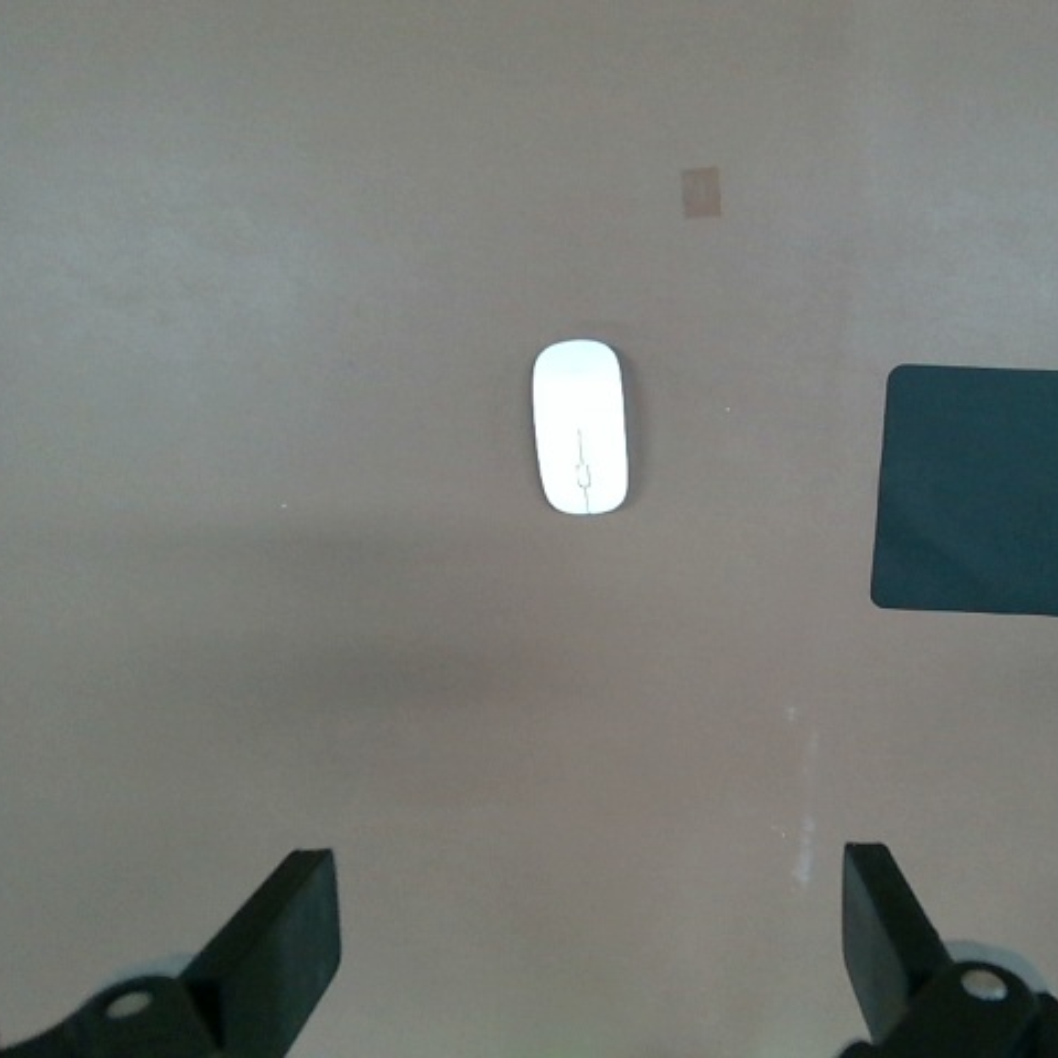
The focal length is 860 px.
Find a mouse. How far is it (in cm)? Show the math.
Location: (580, 430)
Edge pixels: (573, 340), (586, 513)
Span in pixels = sqrt((586 - 573)**2 + (513 - 340)**2) = 173 px
True span ~ 11.3 cm
Distance = focal length * true span / span in pixels = 860 * 11.3 / 173 = 56.2 cm
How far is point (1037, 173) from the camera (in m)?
0.529
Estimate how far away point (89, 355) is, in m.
0.571
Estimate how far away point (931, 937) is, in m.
0.117
